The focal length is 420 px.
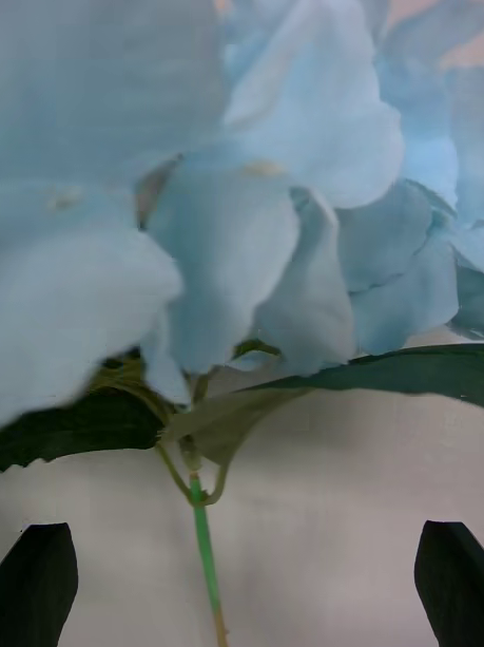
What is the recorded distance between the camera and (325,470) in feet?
0.442

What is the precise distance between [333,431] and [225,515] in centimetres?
4.7

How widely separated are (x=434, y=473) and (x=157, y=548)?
9.7cm

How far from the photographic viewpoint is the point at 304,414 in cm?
13.5

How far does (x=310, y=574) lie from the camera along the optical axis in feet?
0.448

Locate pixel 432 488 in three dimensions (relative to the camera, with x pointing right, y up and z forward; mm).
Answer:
(61, -52, 131)

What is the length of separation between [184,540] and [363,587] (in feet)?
0.202

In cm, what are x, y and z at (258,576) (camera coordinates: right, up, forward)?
(0.6, -8.6, 13.9)

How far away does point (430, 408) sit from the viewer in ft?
0.426

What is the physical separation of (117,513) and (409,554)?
3.91 inches

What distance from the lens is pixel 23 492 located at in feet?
0.487

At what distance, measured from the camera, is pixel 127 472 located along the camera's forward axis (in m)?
0.143

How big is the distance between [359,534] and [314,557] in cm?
1.7

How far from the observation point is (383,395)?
0.132m

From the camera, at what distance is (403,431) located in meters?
0.131

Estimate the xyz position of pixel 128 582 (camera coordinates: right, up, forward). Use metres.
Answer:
(-0.041, -0.093, 0.145)

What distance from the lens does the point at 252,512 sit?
13.8 centimetres
